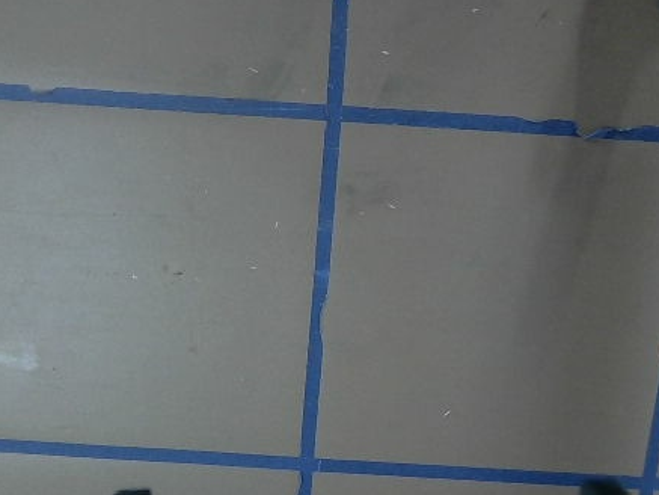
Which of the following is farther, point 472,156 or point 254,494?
point 254,494

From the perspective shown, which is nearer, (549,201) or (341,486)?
(549,201)

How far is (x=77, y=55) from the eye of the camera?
1.390ft

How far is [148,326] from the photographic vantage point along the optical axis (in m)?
0.459

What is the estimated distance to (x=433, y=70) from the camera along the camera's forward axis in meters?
0.432

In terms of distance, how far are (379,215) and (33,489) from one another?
1.002 ft

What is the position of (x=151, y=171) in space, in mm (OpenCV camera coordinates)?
(-112, -48, 439)

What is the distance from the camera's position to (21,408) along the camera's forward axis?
0.468 meters

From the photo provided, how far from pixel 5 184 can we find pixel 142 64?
0.384 ft

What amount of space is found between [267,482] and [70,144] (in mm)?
262

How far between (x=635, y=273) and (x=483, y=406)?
0.132m

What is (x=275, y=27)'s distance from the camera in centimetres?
42.4

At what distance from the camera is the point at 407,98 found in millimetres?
435

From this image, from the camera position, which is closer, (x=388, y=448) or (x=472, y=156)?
(x=472, y=156)

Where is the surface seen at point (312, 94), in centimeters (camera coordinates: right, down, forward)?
(-1.0, -9.5, 43.3)

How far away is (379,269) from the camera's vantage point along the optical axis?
0.456m

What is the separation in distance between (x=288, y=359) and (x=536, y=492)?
19.7cm

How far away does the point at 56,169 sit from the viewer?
0.437 meters

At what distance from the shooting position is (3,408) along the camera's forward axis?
46.8 cm

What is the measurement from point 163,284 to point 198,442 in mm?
114

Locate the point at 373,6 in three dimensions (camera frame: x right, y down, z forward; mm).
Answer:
(26, -145, 424)
